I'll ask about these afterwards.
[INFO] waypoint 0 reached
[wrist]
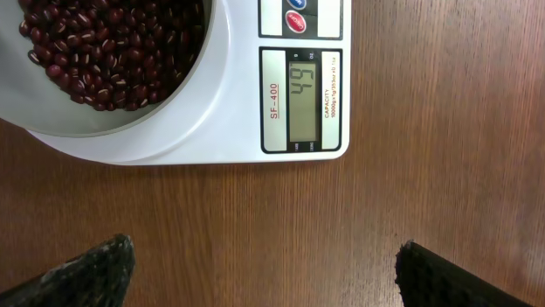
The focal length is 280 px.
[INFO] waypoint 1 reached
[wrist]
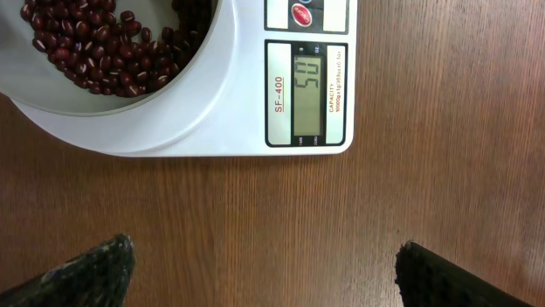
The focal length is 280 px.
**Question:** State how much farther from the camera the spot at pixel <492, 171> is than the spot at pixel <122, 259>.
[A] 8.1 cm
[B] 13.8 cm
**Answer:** B

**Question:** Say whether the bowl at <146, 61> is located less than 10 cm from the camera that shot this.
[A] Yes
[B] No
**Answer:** B

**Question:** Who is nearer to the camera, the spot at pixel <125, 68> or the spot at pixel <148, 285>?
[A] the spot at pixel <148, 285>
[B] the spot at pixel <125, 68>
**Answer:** B

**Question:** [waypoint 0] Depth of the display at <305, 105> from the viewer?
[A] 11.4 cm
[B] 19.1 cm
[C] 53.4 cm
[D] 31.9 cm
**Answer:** B

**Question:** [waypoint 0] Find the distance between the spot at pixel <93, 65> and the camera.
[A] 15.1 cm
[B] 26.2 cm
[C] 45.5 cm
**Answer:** A

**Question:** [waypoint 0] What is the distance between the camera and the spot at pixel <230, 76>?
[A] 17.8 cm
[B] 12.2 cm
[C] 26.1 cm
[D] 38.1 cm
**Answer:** A

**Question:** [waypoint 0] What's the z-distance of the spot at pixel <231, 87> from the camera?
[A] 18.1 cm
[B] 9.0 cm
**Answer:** A

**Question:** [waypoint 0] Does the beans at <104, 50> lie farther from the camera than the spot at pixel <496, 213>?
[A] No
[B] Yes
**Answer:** A

